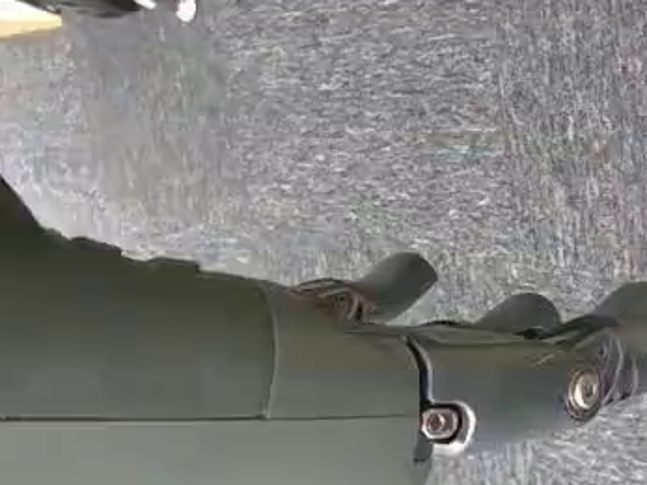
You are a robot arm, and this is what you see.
### Which has the larger distance to the camera, the surface at (629, 213) or the surface at (291, 174)?
a: the surface at (629, 213)
b: the surface at (291, 174)
b: the surface at (291, 174)

### Who's farther from the camera here, the surface at (424, 148) or the surface at (278, 256)?
a: the surface at (278, 256)
b: the surface at (424, 148)
a: the surface at (278, 256)

### What's the straight distance from the surface at (539, 41) over to the surface at (278, 256)?
a: 0.374 m
b: 0.795 m
c: 0.545 m
c: 0.545 m

### Does the camera see the surface at (541, 478) at a greater distance than the surface at (539, 41)?
a: Yes
b: No
a: Yes

### For this image, determine the depth of the surface at (500, 81).
a: 1.273 m
b: 0.780 m
c: 2.079 m
b: 0.780 m

